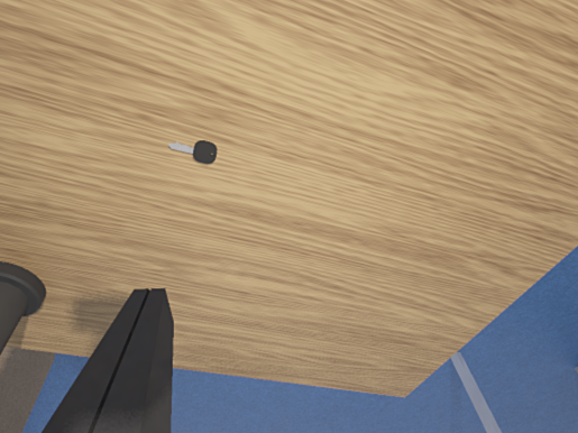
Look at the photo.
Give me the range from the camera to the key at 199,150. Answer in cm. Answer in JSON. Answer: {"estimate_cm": 36.9}
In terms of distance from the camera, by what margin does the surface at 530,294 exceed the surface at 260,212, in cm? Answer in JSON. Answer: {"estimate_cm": 140.3}
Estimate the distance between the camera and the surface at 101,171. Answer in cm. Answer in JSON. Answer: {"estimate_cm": 37.4}
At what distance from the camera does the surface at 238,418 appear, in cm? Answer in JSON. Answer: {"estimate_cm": 238.5}
